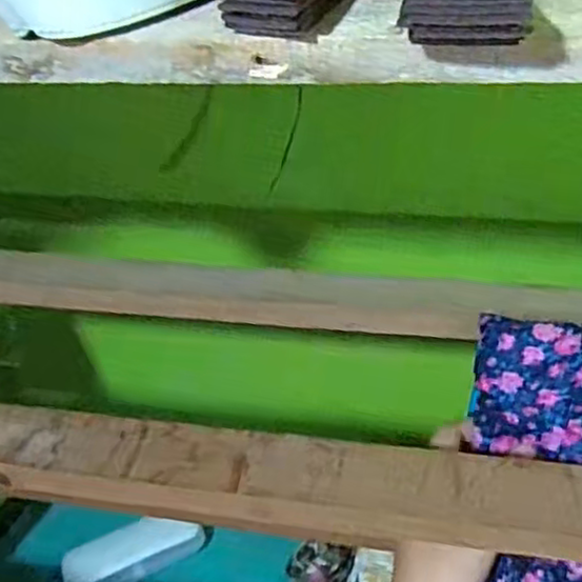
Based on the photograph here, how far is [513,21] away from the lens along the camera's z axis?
18.1 centimetres

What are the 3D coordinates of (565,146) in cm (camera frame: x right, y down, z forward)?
(33.1, -17.3, 81.8)

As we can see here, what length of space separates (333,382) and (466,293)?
228mm

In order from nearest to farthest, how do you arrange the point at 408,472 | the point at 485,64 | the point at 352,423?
the point at 485,64
the point at 408,472
the point at 352,423

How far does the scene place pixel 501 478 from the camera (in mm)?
337

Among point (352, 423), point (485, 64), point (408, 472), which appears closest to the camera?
point (485, 64)

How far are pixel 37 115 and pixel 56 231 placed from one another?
0.518ft

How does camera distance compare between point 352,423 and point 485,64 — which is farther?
point 352,423

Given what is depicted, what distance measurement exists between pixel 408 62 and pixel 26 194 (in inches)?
32.29

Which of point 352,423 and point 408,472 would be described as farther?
point 352,423

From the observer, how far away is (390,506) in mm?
337

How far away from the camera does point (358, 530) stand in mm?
339

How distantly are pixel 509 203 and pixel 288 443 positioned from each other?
1.833ft

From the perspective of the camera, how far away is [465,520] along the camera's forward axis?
0.329 meters

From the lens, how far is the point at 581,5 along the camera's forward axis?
21.2 cm

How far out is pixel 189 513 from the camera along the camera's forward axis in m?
0.368

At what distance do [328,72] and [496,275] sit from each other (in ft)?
2.181

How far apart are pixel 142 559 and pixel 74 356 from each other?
25.7cm

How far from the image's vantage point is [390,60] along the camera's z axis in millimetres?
219

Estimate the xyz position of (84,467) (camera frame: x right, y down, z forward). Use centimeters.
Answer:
(-10.0, 8.7, 39.4)

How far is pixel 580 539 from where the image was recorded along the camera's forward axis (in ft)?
1.052

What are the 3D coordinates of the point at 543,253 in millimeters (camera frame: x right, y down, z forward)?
(311, -46, 848)
